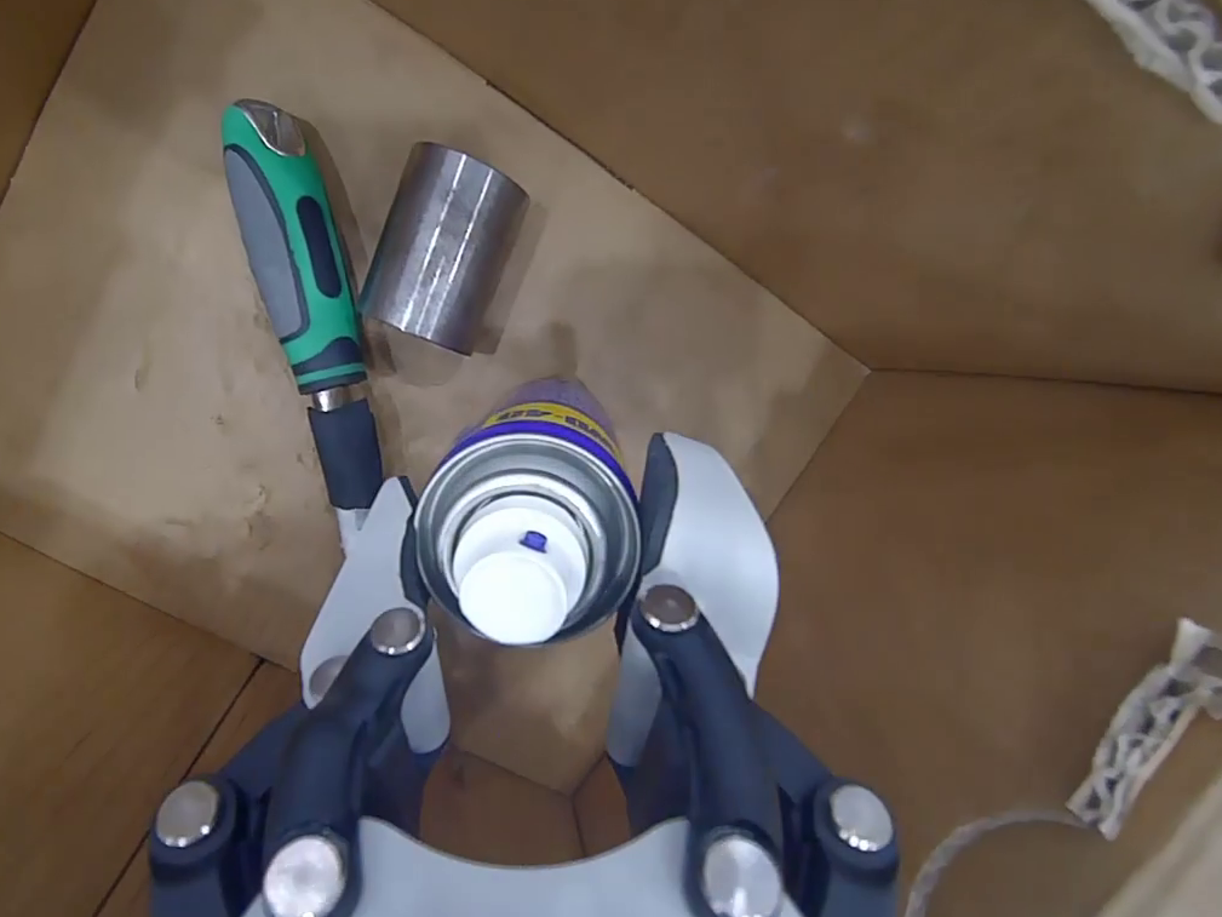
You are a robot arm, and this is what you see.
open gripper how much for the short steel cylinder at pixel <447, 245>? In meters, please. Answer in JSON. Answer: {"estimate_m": 0.04}
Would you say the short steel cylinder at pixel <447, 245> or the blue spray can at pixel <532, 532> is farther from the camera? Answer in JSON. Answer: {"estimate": "short steel cylinder"}
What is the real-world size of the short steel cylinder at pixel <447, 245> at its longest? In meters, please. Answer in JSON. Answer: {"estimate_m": 0.06}
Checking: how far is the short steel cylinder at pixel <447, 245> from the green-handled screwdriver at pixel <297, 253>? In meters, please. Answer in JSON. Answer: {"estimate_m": 0.05}
